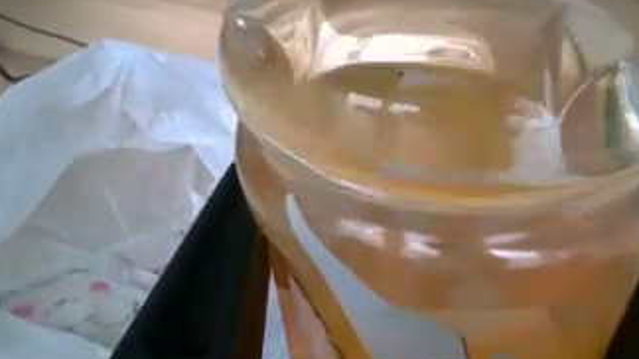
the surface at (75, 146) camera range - 50.4 cm
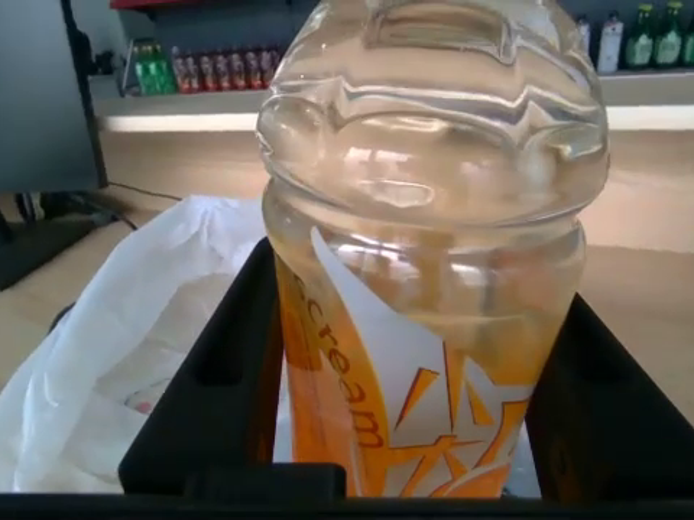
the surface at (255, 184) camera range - 67.1 cm
